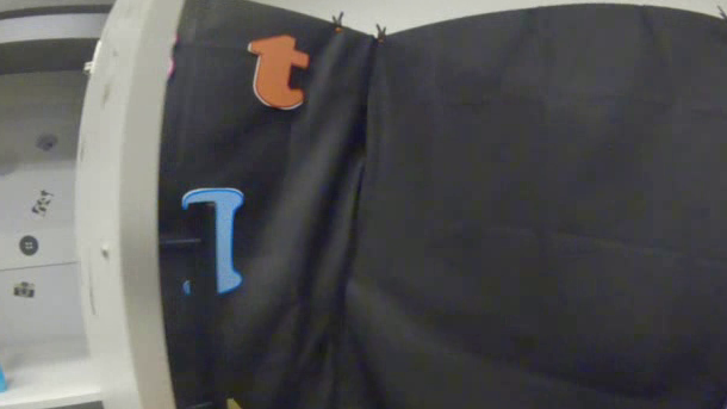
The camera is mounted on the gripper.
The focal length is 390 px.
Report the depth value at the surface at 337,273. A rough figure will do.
1290 mm.

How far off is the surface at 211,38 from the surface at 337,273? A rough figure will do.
958 mm.

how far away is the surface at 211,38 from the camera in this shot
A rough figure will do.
985 mm.

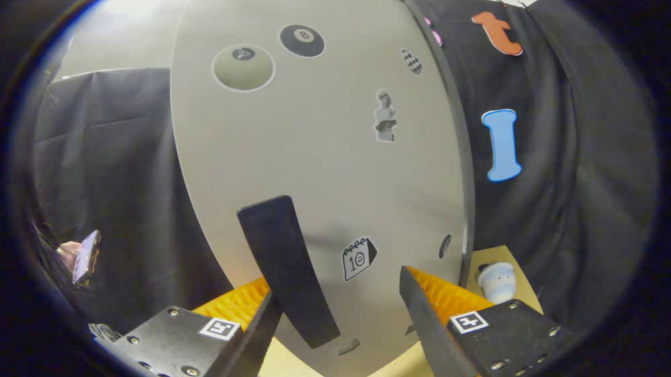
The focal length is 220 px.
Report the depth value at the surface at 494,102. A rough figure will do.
646 mm.

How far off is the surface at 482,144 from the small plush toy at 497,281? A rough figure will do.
609 mm.

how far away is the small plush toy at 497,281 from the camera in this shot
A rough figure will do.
522 mm.

